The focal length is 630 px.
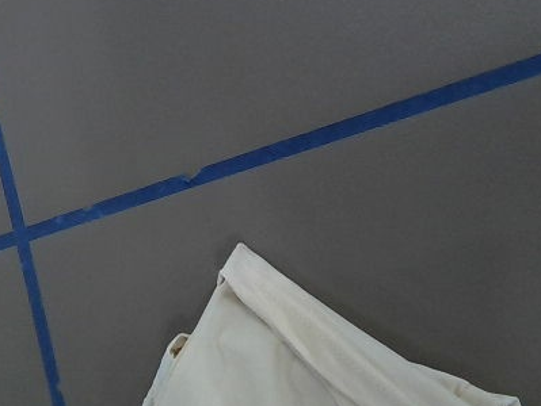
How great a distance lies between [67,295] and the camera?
0.400m

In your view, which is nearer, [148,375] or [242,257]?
[242,257]

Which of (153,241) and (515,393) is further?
(153,241)

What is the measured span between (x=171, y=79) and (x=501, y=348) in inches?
9.49

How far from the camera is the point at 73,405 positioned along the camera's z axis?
0.398m

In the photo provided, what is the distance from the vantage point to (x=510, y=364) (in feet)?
1.073

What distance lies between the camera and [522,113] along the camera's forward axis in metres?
0.328

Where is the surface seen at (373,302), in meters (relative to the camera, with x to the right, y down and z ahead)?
(0.057, 0.055, 0.347)

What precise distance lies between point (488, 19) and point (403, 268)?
13.9 centimetres

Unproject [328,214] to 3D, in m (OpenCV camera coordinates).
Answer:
(0.033, 0.006, 0.354)

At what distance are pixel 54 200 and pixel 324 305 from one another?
0.189 meters

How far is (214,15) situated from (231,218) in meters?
0.122

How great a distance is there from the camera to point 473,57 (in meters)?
0.335

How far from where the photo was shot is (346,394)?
1.105 feet

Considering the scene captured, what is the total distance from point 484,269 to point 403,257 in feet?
0.136

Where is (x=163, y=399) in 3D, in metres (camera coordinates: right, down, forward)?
(-0.063, 0.116, 0.368)

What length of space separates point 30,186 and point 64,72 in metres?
0.078

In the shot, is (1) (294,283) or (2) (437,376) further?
(1) (294,283)

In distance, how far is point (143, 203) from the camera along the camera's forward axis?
15.19 inches

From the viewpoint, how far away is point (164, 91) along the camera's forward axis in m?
0.383

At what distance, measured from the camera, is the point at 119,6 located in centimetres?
39.5
